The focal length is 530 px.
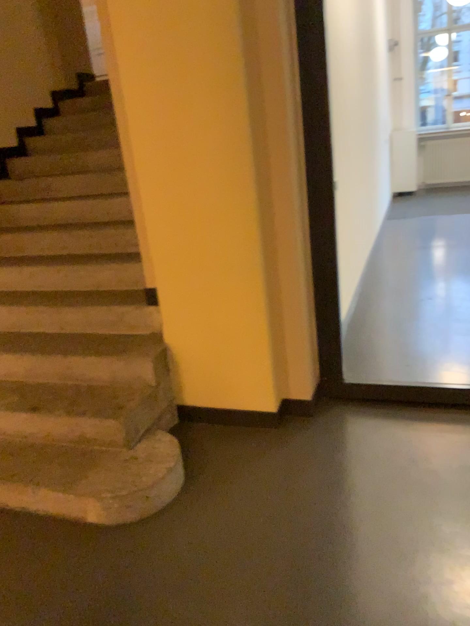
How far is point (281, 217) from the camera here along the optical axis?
93.1 inches

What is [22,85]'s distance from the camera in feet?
15.2

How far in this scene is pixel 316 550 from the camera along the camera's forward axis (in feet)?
6.00

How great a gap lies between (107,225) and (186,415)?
58.6 inches

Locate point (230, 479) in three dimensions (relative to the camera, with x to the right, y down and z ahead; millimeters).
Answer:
(-16, 744, 2256)

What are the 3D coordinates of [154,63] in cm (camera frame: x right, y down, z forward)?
(-33, -101, 219)

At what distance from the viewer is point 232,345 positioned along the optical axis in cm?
253

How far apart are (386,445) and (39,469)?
5.02 ft

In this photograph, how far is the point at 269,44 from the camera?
2.15m

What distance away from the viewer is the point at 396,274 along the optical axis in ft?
15.5

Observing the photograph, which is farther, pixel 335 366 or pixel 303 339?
pixel 335 366

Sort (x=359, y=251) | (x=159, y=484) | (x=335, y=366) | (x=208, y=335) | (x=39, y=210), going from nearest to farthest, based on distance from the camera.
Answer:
(x=159, y=484), (x=208, y=335), (x=335, y=366), (x=39, y=210), (x=359, y=251)

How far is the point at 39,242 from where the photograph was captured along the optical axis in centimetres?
355

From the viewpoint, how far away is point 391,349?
3.26m

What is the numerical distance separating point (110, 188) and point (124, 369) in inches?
71.0

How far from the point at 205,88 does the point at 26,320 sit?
5.46 ft

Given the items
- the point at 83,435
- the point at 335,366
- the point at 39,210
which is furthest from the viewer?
the point at 39,210

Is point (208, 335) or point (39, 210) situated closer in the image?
point (208, 335)

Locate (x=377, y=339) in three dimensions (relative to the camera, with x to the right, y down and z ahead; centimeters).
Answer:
(93, 22, 343)

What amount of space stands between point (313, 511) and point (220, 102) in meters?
1.67

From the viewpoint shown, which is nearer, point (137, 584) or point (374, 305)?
point (137, 584)

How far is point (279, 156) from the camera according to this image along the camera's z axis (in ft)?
7.48

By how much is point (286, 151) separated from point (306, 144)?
0.55 feet
